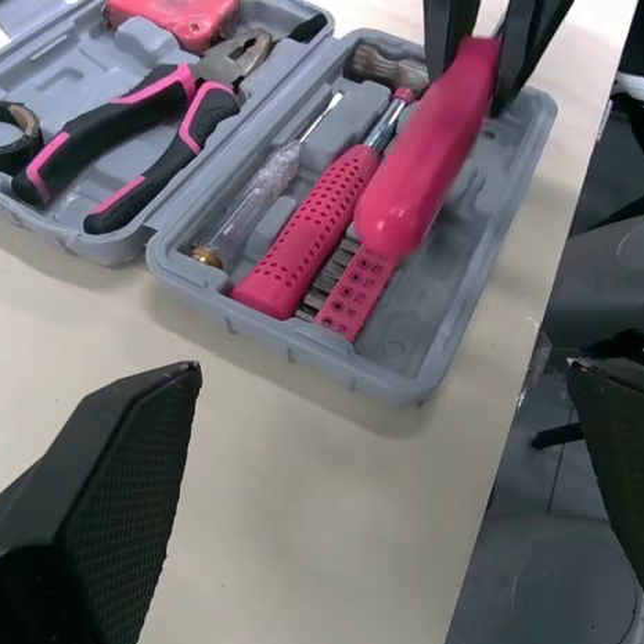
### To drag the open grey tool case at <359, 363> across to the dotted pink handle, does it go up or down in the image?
up

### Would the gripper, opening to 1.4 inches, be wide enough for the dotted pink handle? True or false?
true

